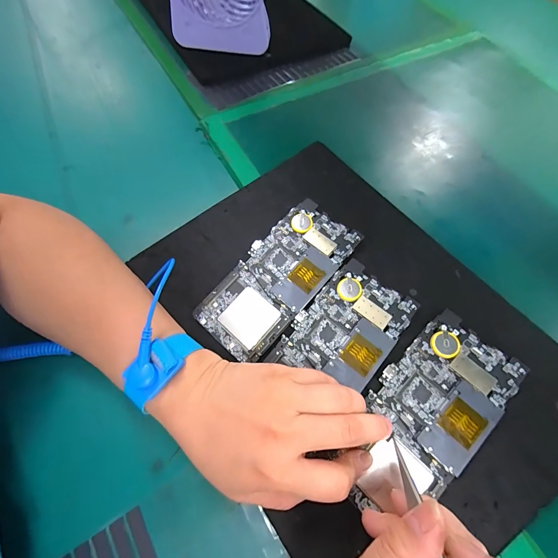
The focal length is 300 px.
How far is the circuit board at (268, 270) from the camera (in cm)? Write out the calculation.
Edge pixels: (329, 218), (218, 343)
Actual span ≈ 15.1 cm
Span in the image = √((329 − 218)² + (343 − 218)²) = 167 px
Distance = focal length × actual span ÷ span in the image = 300 × 15.1 ÷ 167 = 27.1 cm
